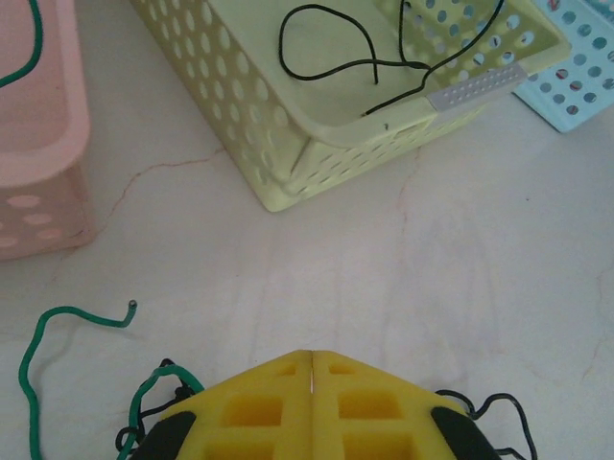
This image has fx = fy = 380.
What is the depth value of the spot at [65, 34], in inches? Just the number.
4.6
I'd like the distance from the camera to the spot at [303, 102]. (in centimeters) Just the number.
24.7
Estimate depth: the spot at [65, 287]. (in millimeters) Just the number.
161
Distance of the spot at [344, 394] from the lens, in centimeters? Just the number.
7.0
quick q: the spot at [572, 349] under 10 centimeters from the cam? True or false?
False.
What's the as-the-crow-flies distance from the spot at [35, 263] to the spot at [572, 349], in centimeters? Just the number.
30.4
